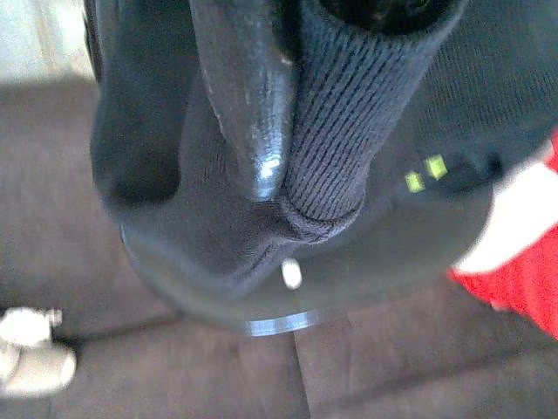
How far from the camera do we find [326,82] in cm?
5.8

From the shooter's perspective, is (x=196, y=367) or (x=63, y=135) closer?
(x=63, y=135)

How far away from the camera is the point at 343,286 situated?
33.9cm

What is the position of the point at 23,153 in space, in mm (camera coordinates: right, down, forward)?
(-382, -94, 524)

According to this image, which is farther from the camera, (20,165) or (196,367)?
(196,367)

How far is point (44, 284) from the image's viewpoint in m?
0.634

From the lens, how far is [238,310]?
1.088 ft

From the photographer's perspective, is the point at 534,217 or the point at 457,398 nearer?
the point at 534,217

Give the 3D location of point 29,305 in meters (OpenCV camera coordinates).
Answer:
(-0.469, 0.171, 0.660)

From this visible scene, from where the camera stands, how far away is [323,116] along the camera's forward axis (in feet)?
0.197

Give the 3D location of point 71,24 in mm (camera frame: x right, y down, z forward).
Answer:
(-428, -399, 727)

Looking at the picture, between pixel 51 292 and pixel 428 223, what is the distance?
666 millimetres

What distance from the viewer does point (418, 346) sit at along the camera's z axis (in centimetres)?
88.9

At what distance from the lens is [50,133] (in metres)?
0.540

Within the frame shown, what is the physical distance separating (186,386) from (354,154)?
33.46 inches

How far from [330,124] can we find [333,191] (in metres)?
0.015

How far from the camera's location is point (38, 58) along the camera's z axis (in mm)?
751

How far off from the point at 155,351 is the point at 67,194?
42.5 centimetres

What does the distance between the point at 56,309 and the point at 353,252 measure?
0.634m

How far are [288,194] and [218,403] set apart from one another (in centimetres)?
84.8

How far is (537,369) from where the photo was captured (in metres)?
0.920

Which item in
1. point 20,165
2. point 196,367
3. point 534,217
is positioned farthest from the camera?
point 196,367

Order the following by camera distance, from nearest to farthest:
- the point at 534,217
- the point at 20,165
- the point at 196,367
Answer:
the point at 20,165, the point at 534,217, the point at 196,367
